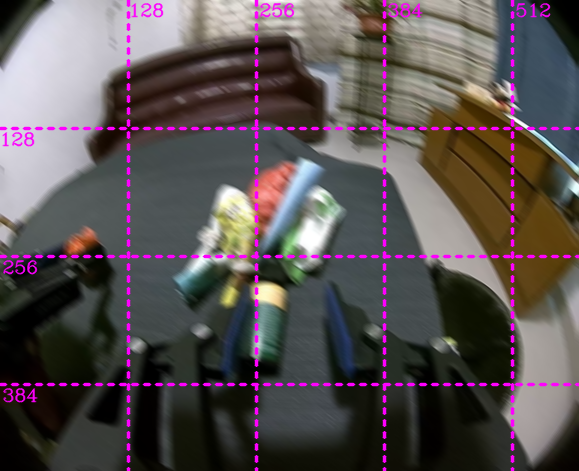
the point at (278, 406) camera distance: 98 millimeters
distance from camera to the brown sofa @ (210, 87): 1509 millimeters
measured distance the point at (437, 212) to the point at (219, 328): 1329 millimeters
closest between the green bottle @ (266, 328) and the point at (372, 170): The green bottle @ (266, 328)
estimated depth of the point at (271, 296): 125 millimeters
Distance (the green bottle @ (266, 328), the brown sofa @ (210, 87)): 2026 millimeters
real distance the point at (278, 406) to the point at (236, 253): 100 millimeters
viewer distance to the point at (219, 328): 78 millimeters
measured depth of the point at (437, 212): 1069 millimeters
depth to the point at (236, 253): 145 millimeters
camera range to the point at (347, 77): 1606 millimeters
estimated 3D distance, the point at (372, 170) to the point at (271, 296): 223 millimeters
